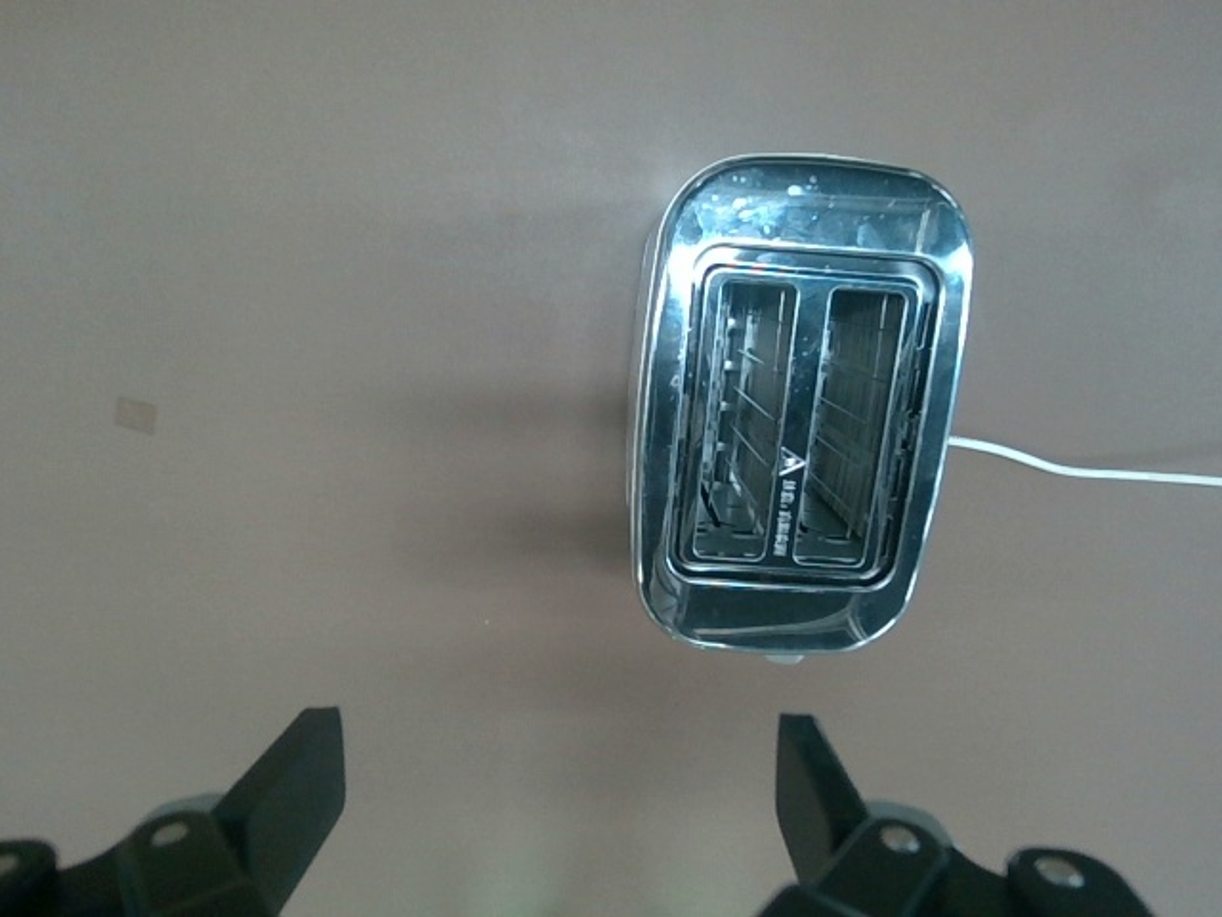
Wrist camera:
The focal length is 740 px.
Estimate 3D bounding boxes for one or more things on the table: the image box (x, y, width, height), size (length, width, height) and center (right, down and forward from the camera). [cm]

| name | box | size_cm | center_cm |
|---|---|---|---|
| silver metal toaster | [628, 155, 344, 500] | [24.3, 15.6, 18.4] | [9.0, -3.9, 45.1] |

